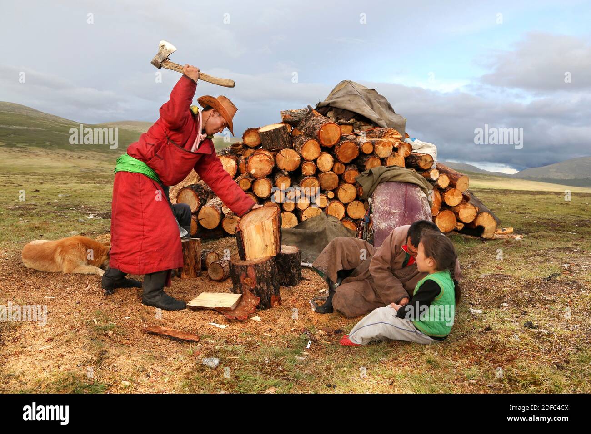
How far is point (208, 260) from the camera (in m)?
5.336
